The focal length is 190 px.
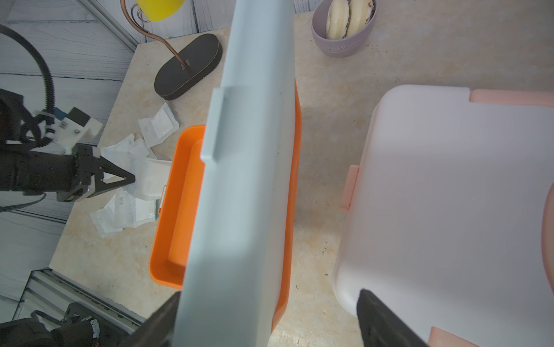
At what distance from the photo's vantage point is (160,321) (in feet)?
0.239

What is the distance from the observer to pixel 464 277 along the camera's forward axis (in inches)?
5.44

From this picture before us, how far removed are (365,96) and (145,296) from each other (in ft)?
1.881

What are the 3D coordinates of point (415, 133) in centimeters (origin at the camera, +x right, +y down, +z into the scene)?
(12.6, -4.0, 17.2)

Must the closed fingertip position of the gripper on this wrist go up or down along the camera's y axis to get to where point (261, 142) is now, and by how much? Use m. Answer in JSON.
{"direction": "up", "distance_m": 0.066}

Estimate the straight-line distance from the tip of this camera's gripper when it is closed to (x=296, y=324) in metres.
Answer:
0.261

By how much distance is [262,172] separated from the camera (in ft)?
0.253

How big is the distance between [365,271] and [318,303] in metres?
0.177

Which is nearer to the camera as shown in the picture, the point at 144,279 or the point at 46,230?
the point at 144,279

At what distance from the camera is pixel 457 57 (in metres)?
0.321

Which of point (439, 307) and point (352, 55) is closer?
point (439, 307)

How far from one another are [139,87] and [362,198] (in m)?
0.716

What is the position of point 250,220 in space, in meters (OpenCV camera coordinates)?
(-0.009, 0.013, 0.074)

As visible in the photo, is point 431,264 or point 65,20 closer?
point 431,264

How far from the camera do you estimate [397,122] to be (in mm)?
180

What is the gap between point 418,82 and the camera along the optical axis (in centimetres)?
33.1

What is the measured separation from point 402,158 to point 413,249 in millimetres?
71

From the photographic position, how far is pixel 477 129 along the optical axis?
0.515ft

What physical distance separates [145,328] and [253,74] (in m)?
0.100

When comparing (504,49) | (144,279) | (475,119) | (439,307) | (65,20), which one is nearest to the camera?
(439,307)

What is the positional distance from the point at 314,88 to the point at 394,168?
282 mm

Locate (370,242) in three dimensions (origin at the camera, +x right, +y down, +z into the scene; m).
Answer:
(0.081, 0.046, 0.162)

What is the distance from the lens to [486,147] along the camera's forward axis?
5.99 inches

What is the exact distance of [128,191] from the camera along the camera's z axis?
40.0cm

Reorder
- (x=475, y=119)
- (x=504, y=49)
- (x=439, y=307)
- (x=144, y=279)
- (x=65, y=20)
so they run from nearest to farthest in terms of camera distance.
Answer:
(x=439, y=307) → (x=475, y=119) → (x=504, y=49) → (x=144, y=279) → (x=65, y=20)

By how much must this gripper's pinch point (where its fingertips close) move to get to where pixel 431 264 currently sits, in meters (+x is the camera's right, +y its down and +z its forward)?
(0.118, 0.006, 0.051)

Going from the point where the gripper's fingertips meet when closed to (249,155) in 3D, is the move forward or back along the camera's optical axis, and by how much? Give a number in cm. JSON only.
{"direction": "back", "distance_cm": 1.8}
